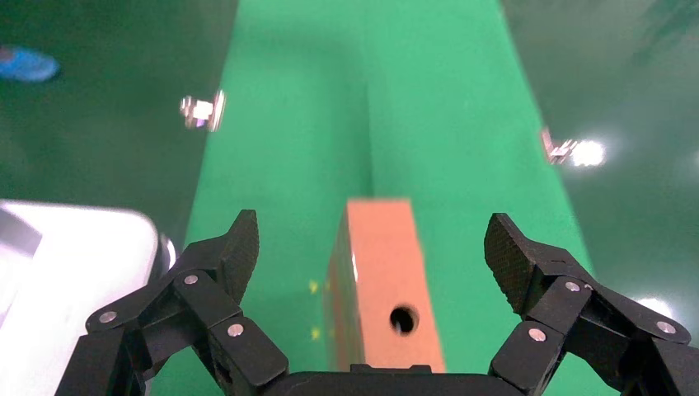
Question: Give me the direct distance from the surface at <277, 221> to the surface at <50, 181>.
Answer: 0.376 m

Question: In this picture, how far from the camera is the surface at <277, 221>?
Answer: 0.536 m

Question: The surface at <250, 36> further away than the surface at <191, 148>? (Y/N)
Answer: Y

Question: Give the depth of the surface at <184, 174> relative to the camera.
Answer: 0.577 m

